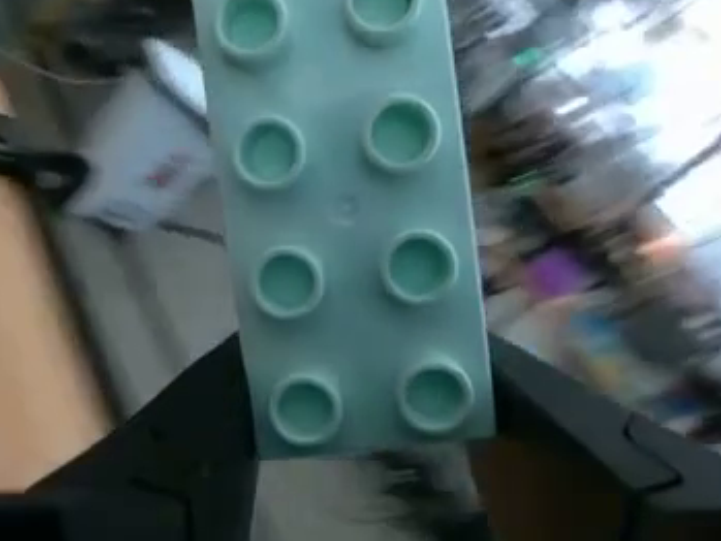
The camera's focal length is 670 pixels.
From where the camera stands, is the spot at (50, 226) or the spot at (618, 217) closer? The spot at (50, 226)
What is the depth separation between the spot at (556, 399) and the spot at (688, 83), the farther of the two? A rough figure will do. About 131 inches
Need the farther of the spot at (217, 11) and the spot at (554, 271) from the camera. The spot at (554, 271)
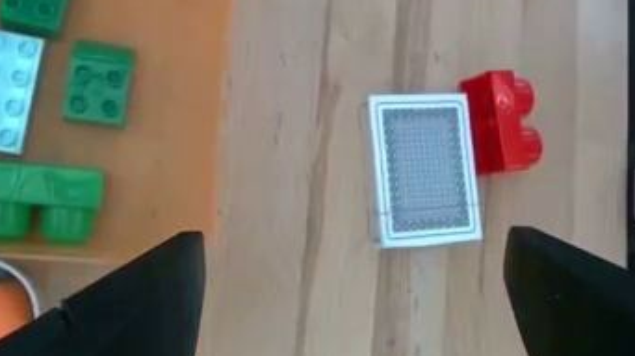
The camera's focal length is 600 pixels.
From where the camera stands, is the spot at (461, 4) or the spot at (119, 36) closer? The spot at (119, 36)
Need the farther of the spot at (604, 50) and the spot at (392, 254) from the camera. The spot at (604, 50)
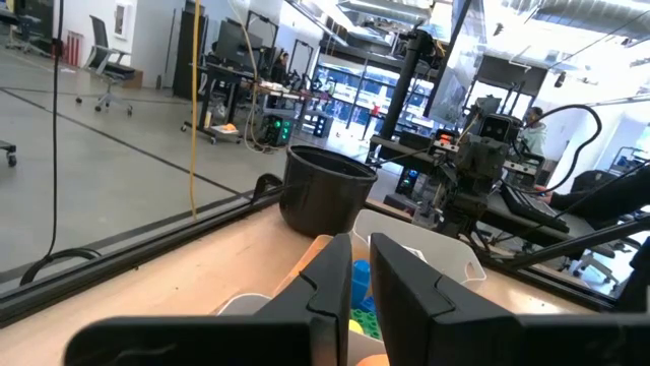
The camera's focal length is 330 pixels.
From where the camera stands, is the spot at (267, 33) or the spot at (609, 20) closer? The spot at (609, 20)
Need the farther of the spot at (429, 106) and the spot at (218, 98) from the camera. The spot at (218, 98)
